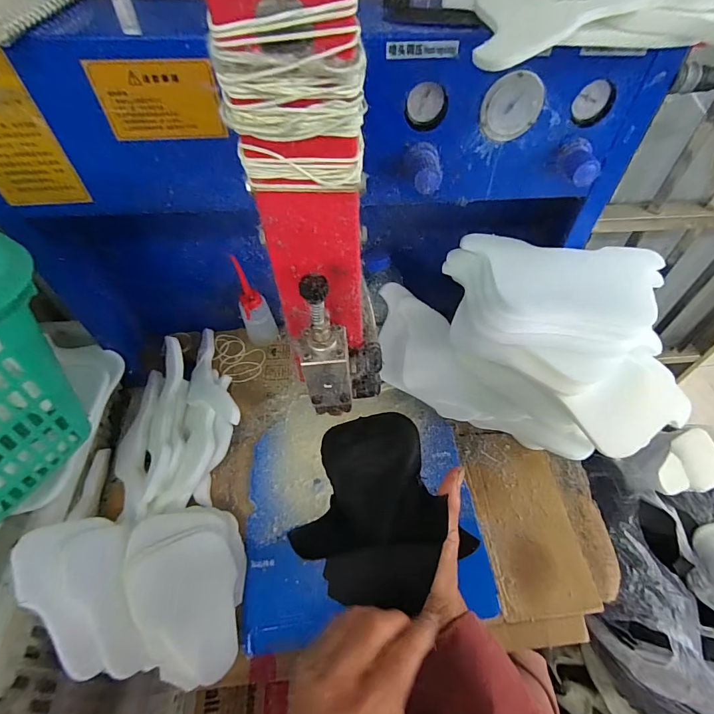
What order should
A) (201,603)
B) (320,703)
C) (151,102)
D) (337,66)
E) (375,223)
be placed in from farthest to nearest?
(375,223)
(201,603)
(151,102)
(320,703)
(337,66)

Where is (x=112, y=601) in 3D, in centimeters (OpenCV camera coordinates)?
(-24.3, 24.6, 40.1)

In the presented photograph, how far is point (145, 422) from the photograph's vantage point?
59.5 cm

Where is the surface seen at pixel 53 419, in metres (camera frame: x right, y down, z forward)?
(-0.293, 0.061, 0.397)

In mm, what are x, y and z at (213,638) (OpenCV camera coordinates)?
(-150, 298, 416)

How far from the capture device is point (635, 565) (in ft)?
1.961

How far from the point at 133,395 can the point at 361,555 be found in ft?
1.591

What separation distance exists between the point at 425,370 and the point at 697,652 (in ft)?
1.893

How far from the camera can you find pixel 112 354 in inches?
23.34

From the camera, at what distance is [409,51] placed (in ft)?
1.112

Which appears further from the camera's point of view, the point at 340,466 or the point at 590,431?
the point at 590,431

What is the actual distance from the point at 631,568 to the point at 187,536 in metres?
0.655

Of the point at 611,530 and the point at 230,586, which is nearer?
the point at 230,586

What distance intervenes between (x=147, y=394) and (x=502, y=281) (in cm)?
54.9

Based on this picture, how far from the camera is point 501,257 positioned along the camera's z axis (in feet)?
1.653

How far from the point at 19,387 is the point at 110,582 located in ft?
0.710

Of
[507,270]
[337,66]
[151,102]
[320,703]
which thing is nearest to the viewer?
[337,66]

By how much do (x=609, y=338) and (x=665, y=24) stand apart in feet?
0.929

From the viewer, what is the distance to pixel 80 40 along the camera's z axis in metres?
0.366

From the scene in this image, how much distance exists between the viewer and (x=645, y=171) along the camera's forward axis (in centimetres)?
60.4

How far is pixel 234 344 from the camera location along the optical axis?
713 millimetres

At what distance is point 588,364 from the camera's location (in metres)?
0.452
